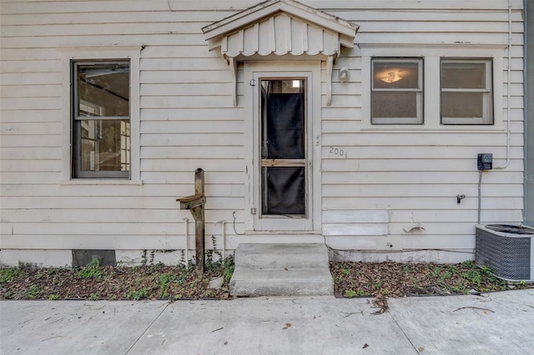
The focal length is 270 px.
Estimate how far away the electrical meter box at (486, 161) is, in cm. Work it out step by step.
Endpoints: (484, 153), (484, 170)
Real size ≈ 20.9 cm
Size in pixels = 170 - 153 = 17 px
Depth = focal length × real size / size in pixels = 270 × 20.9 / 17 = 331.9 cm
